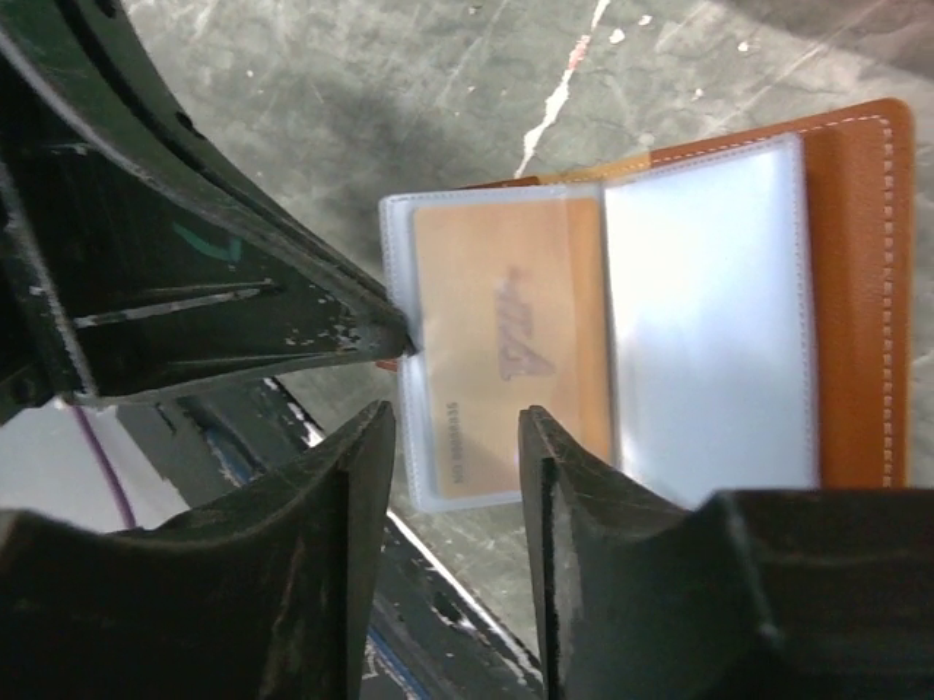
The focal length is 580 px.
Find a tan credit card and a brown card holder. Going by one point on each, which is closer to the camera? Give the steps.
Tan credit card: pixel (511, 270), depth: about 16.2 cm
Brown card holder: pixel (857, 146), depth: about 13.5 cm
Compare the depths: 13.5 < 16.2
Closer: brown card holder
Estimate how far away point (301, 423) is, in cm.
27.3
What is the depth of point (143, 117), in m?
0.141
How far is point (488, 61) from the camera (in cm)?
19.1
